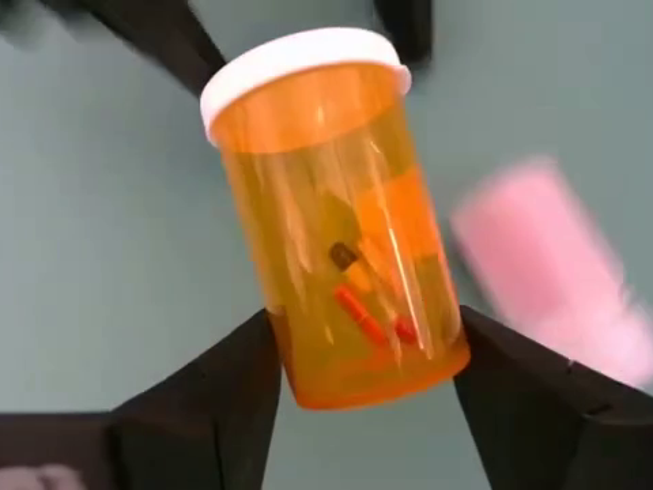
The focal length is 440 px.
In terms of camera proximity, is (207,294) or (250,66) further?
(207,294)

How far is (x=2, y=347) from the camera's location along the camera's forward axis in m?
0.153

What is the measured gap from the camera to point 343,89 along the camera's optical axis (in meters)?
0.083

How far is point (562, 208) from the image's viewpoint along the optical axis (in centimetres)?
12.4

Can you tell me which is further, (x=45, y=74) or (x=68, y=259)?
(x=45, y=74)

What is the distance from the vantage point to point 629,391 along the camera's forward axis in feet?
0.210

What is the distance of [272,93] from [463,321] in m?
0.061

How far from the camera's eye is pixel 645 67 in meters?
0.165

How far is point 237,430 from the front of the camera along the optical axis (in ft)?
0.224

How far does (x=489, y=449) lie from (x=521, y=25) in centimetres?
16.1

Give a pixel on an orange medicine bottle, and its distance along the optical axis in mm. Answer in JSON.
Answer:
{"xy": [339, 219], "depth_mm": 81}

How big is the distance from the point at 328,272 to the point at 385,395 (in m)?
0.024

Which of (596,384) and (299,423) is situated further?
(299,423)

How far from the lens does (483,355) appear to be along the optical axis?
8.4 cm

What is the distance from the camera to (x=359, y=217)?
3.20 inches

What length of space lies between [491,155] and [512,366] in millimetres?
105

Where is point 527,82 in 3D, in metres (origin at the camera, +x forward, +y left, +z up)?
(0.167, -0.076, 0.061)

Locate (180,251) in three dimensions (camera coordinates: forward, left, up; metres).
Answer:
(0.158, 0.053, -0.002)
